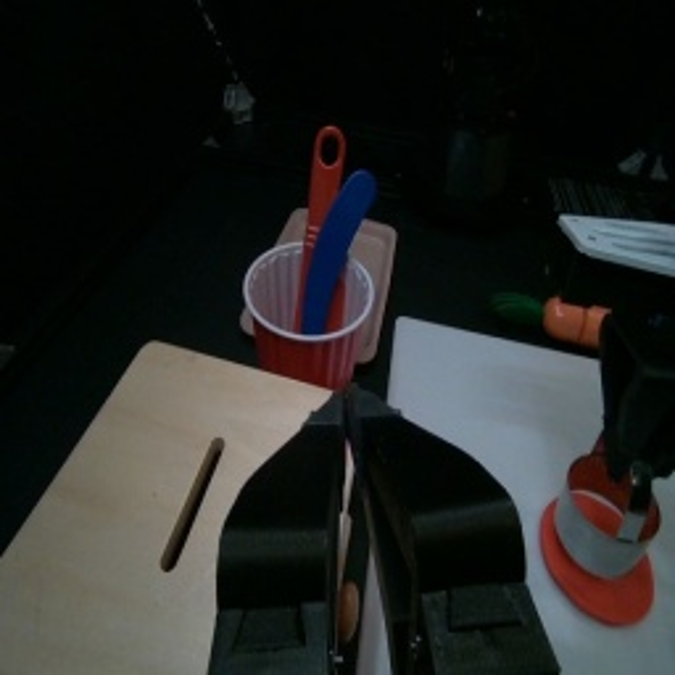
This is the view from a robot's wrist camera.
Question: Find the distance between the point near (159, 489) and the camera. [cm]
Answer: 21.5

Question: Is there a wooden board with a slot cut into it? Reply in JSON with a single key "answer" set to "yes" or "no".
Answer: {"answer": "yes"}

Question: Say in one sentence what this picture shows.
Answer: A black gripper reaches over a dark table with cutting boards, a cup holding utensils, and some play-kitchen style items.

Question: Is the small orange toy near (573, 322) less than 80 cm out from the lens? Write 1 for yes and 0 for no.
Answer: 1

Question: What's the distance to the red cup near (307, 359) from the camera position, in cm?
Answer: 30.5

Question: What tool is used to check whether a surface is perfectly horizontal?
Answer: A spirit level

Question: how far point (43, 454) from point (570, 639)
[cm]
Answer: 43.7

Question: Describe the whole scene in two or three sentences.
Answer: A dark tabletop is seen from behind a pair of black gripper fingers, with a light wooden board on the left and a white board on the right. Beyond them, a cup holding a red and a blue utensil stands in front of a flat pinkish tray. On the right, another black device is at a metal ring on a flat red-orange piece, and an orange carrot-like object lies behind the white board.

